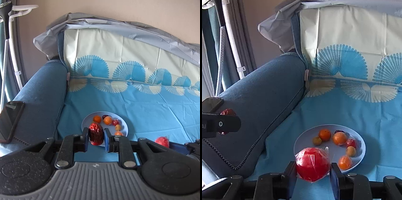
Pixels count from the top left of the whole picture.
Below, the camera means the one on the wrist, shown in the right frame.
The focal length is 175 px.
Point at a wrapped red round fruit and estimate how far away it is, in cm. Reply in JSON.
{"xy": [313, 164], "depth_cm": 13.1}
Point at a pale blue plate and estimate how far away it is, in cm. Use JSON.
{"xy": [358, 141], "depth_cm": 49.1}
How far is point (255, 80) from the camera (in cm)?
56.2
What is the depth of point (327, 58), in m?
0.76
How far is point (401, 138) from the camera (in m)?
0.50
